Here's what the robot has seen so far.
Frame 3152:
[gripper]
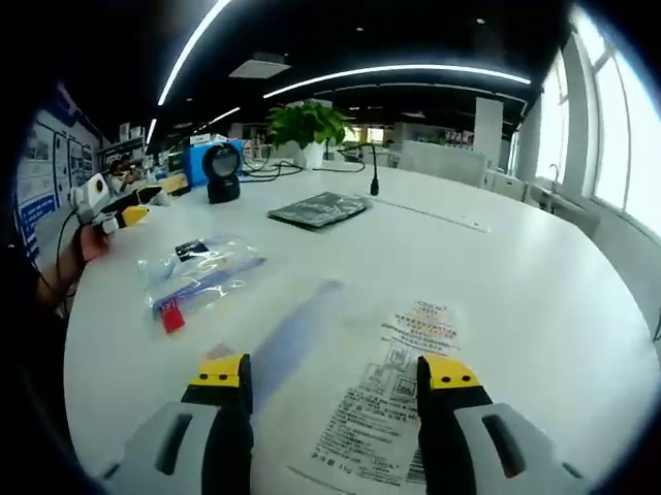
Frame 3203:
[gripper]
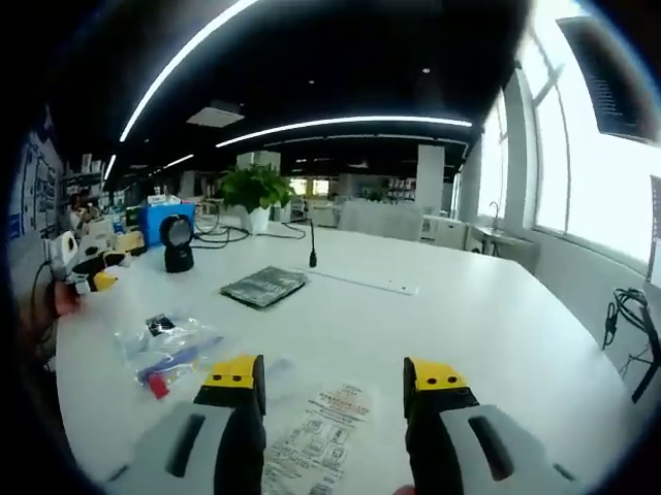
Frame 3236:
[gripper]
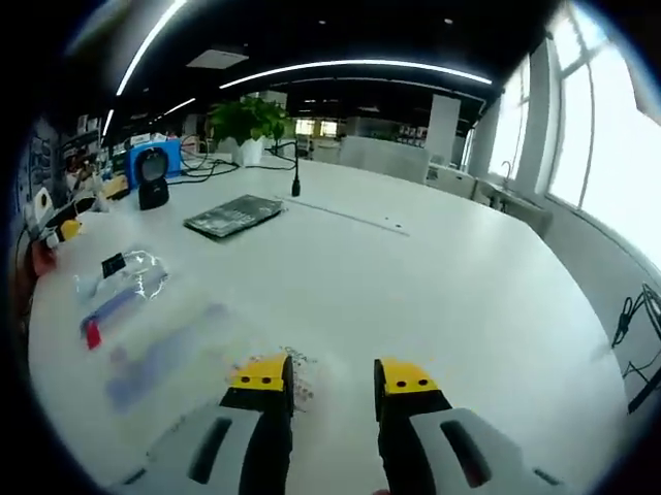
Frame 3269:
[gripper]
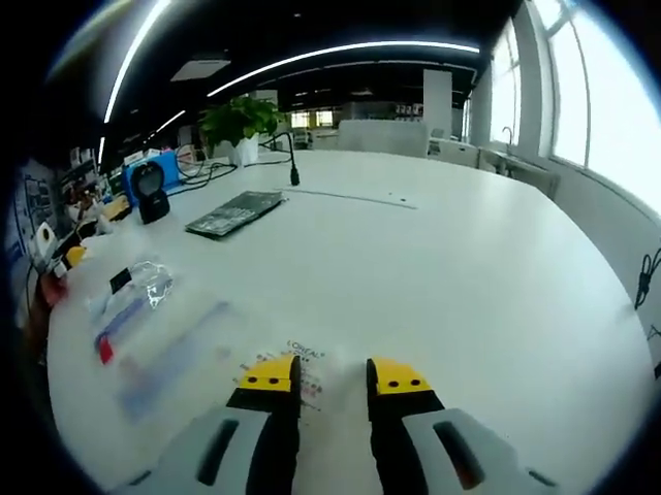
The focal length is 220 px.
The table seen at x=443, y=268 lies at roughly 7.7 inches from the camera.
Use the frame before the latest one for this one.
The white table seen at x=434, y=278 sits 9.6 inches from the camera.
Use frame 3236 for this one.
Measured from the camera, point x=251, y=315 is 6.4 inches away.
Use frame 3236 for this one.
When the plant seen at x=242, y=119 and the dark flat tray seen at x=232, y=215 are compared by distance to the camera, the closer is the dark flat tray.
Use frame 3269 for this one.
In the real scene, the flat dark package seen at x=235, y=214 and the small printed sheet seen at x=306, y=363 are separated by 10.5 inches, point to point.
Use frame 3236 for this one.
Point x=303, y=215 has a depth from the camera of 14.4 inches.
